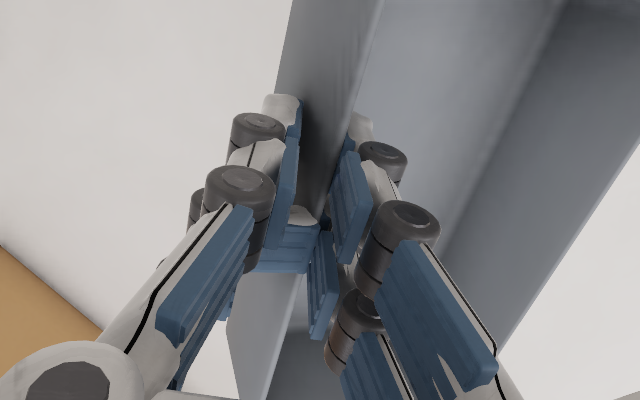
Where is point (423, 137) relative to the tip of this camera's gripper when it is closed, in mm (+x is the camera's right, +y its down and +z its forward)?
(58, -28, 76)

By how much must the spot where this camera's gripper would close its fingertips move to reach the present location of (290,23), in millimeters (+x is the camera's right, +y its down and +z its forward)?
(-5, -62, 18)

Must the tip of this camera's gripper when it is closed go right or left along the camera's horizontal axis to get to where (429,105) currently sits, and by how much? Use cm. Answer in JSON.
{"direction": "right", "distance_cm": 5.8}

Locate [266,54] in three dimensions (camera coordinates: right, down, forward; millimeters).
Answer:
(-51, -139, 426)

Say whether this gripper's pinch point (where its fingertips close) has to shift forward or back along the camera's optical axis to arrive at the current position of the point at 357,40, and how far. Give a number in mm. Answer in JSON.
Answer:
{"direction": "back", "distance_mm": 31}

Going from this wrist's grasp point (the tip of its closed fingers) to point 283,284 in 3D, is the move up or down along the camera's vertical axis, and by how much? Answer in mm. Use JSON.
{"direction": "down", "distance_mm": 35}

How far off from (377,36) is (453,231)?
0.131 meters

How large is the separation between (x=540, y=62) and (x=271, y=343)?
0.180 metres

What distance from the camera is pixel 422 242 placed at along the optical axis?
9.5 cm

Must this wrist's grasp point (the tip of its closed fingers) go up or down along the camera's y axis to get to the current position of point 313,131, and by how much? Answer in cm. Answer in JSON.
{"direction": "up", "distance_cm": 1.8}

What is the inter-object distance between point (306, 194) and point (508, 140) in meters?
0.136

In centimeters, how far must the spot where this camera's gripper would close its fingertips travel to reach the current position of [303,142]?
1.6

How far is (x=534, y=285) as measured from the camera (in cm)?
21.5

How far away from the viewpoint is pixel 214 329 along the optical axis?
2.008 ft

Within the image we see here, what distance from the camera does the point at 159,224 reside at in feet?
1.709

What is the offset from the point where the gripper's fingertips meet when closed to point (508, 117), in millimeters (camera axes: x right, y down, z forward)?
(103, -39, 83)

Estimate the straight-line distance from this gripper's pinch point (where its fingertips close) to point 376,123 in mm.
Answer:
77

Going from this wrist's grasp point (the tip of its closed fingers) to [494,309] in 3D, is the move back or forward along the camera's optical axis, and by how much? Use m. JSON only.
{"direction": "forward", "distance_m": 0.088}

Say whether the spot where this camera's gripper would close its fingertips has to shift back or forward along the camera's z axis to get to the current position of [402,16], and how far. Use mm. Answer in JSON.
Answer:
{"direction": "forward", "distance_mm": 36}

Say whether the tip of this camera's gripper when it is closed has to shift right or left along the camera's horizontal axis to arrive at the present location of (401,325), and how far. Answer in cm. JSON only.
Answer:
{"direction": "right", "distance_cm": 2.2}
